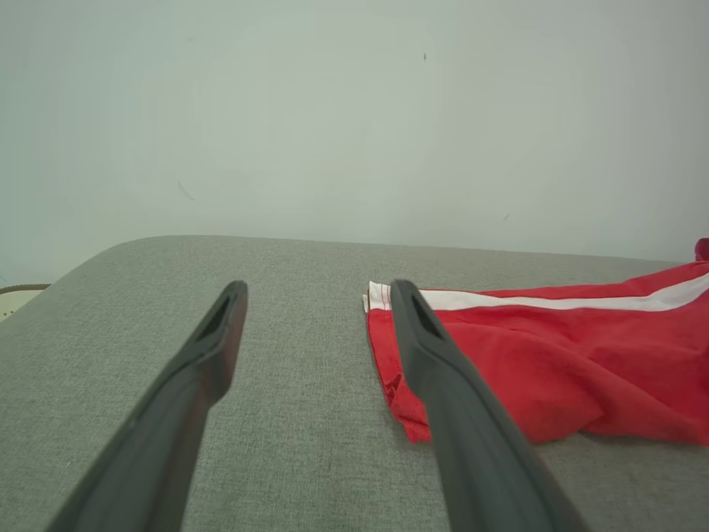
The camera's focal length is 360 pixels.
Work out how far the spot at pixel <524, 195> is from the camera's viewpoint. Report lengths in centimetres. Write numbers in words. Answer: Sixty-one centimetres
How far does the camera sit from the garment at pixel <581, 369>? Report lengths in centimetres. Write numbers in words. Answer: Twenty-one centimetres
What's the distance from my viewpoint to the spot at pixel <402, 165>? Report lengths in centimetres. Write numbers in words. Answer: Fifty-eight centimetres
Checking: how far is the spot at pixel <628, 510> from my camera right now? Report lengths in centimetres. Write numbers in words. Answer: Nineteen centimetres
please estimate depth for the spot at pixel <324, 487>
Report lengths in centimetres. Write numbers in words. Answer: Nineteen centimetres
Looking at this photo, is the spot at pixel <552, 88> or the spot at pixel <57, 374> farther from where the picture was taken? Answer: The spot at pixel <552, 88>
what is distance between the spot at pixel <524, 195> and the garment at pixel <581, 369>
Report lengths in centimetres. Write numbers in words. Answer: Forty-six centimetres
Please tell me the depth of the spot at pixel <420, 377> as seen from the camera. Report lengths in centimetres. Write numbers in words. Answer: Nine centimetres
